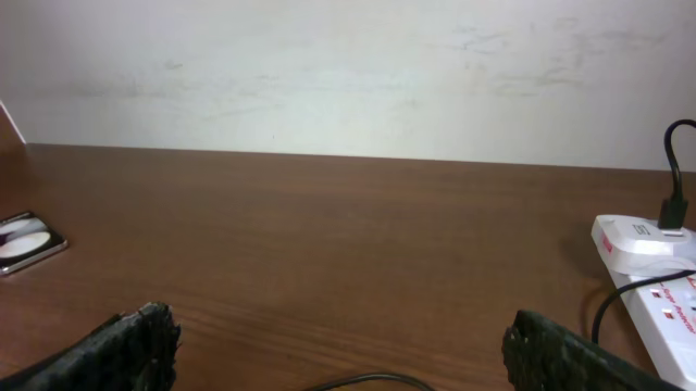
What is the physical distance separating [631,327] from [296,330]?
28.1cm

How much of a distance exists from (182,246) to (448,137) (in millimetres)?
437

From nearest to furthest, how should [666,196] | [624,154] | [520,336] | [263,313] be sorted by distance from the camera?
1. [520,336]
2. [263,313]
3. [666,196]
4. [624,154]

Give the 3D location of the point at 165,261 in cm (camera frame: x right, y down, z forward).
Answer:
(-21.1, 7.9, 41.4)

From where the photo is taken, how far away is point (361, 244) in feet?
1.364

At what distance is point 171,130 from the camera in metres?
0.746

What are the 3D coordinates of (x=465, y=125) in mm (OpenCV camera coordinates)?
(198, -113, 575)

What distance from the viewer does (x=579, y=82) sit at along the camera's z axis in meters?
0.503

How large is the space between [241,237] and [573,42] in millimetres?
520

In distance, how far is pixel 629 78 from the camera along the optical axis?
1.591 feet

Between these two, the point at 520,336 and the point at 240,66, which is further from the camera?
the point at 240,66

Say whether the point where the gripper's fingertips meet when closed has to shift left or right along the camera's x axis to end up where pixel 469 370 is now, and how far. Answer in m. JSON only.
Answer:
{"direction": "right", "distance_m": 0.095}

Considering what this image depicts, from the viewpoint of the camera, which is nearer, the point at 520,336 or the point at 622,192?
the point at 520,336

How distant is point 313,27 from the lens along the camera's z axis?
56.8cm

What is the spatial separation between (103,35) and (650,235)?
89.4cm

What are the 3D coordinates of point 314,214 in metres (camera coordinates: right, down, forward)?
(-0.041, 0.028, 0.487)

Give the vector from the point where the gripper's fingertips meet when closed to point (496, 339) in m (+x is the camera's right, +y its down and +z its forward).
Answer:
(0.125, 0.085, 0.195)

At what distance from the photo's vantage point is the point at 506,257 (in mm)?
378

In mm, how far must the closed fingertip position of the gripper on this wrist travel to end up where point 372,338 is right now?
223

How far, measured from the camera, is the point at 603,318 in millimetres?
299

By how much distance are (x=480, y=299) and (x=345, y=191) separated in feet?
0.871

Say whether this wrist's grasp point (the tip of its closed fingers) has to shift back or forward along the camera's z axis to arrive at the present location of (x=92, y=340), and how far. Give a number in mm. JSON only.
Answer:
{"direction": "back", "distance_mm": 26}

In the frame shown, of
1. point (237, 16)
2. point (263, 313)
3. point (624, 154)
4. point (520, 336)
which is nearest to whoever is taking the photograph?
point (520, 336)

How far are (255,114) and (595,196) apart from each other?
0.569 metres

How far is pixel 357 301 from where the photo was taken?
1.110 ft

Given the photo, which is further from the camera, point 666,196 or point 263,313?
point 666,196

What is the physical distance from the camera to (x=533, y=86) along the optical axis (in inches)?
20.53
